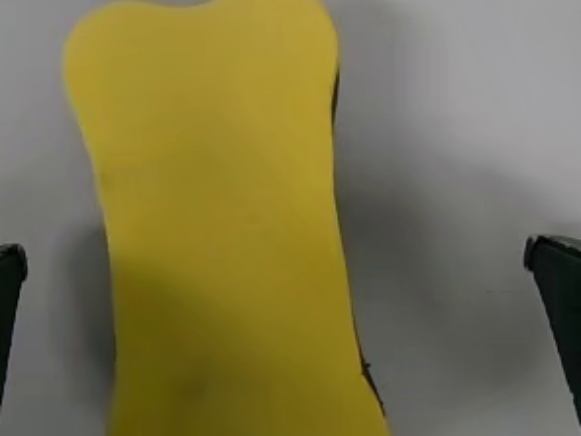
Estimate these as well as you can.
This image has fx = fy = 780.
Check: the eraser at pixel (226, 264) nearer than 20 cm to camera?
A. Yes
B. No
A. Yes

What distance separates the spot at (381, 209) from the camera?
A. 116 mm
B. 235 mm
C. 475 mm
A. 116 mm

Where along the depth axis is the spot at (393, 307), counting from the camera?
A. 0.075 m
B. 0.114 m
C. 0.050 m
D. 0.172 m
B. 0.114 m

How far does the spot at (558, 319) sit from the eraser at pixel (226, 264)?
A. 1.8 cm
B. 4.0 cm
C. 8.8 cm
B. 4.0 cm

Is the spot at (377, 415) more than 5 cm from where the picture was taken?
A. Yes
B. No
A. Yes

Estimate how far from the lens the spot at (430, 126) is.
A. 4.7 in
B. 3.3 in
A. 4.7 in

